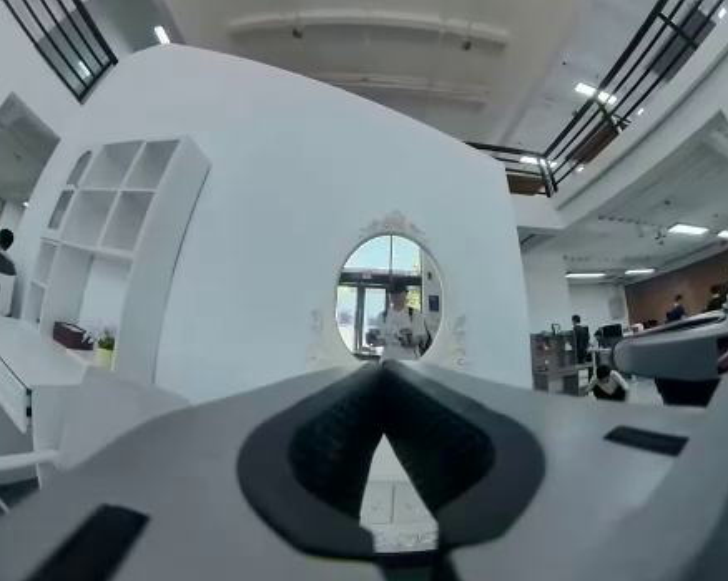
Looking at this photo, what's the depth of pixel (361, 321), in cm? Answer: 106.5 centimeters.
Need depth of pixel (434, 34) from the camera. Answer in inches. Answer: Around 116.1 inches.
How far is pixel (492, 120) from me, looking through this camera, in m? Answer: Around 4.450 meters.
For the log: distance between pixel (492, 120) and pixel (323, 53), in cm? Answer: ~407.5 centimeters
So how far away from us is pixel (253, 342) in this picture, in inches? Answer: 41.1 inches from the camera.
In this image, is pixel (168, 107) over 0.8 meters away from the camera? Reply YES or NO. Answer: YES.
